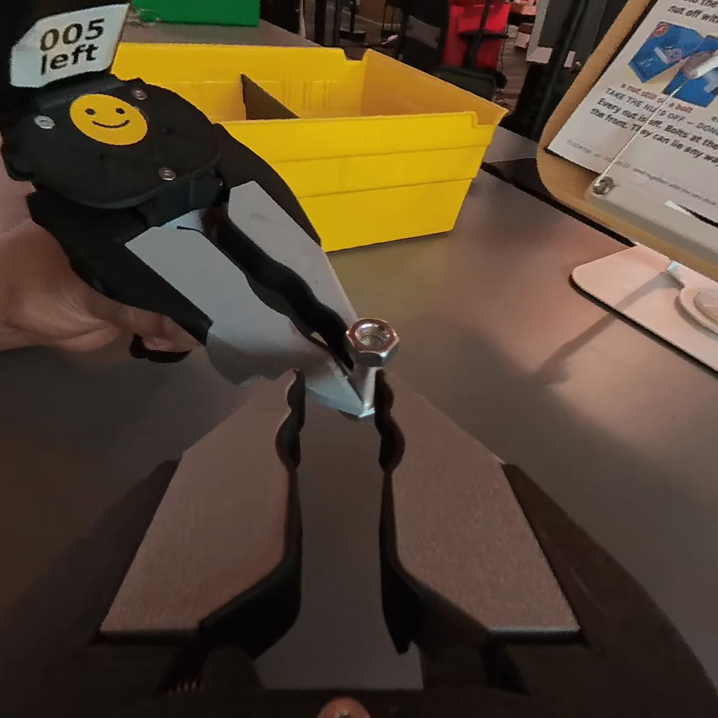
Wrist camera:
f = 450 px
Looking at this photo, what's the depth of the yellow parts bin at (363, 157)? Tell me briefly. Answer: It's roughly 34.7 cm from the lens.
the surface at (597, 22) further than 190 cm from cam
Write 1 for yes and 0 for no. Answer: 0
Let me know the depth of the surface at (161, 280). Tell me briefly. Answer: Somewhere near 15.7 cm.
